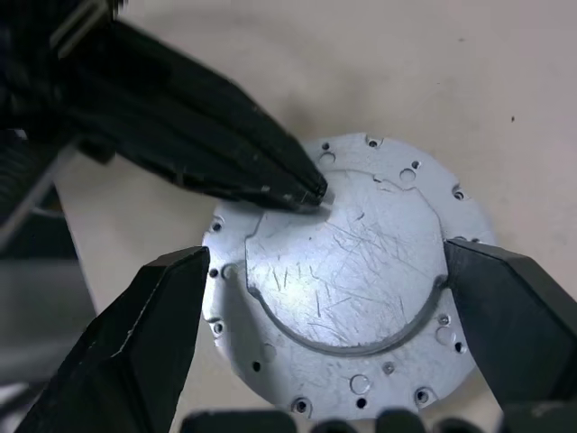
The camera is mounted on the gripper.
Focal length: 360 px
What's the distance to the spot at pixel column 349, row 336 from the camera position? Answer in centimeters. Just the number.
9.3

which is deeper the spot at pixel column 443, row 181 or the spot at pixel column 527, row 215
spot at pixel column 527, row 215

How much farther off is the spot at pixel column 359, row 139 than the spot at pixel column 88, row 91? Answer in centimeters. Just the number.
3.6

